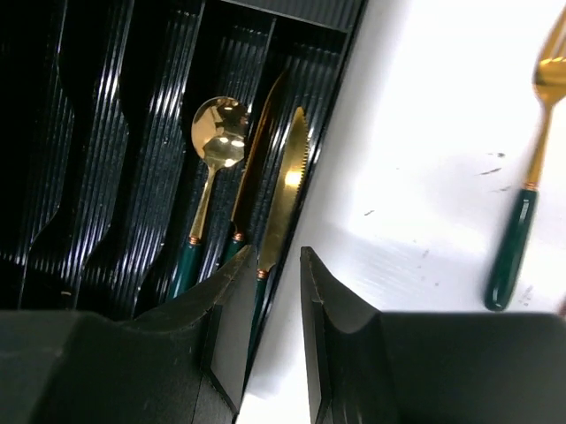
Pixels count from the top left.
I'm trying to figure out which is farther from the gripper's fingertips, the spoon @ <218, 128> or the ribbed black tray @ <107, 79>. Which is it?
ribbed black tray

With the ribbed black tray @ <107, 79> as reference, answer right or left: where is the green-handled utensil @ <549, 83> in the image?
right

